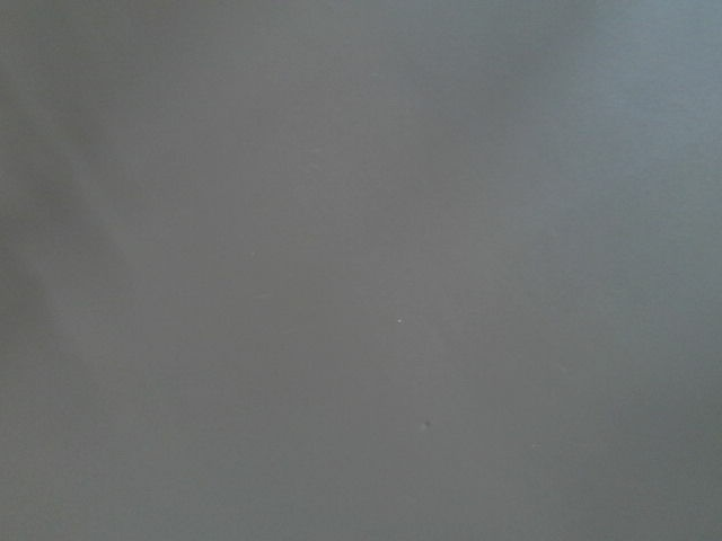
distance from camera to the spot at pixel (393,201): 0.34 metres
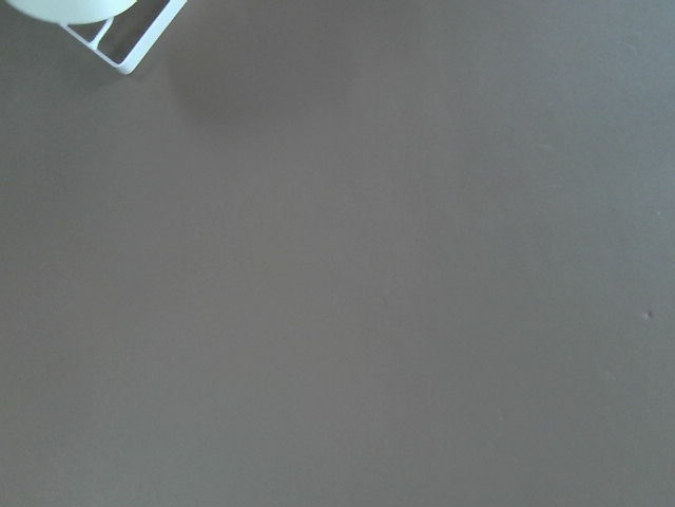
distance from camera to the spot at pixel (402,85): 0.32 metres
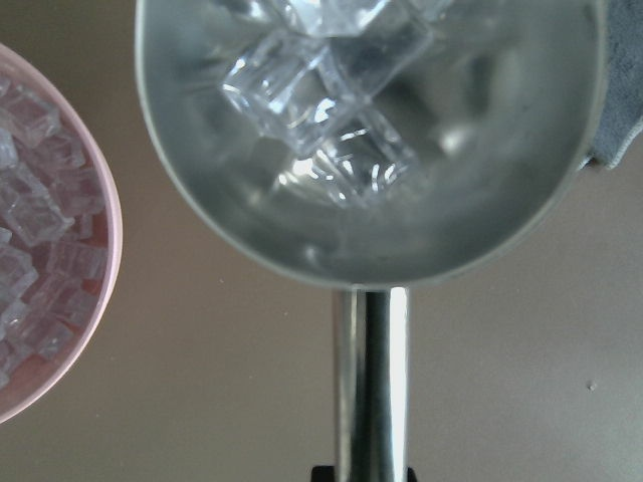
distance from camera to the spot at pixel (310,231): 0.09 metres
